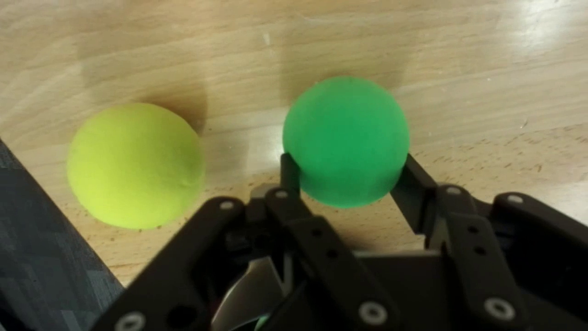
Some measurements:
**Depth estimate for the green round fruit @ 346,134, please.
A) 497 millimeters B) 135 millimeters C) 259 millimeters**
B) 135 millimeters

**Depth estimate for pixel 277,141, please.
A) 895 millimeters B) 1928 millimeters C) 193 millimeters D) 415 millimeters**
C) 193 millimeters

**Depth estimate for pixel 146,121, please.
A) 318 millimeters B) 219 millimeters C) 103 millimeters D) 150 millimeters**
D) 150 millimeters

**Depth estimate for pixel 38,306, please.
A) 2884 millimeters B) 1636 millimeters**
B) 1636 millimeters

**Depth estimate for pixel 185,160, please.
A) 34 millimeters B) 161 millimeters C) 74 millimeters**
B) 161 millimeters

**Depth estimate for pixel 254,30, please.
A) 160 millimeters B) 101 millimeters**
A) 160 millimeters

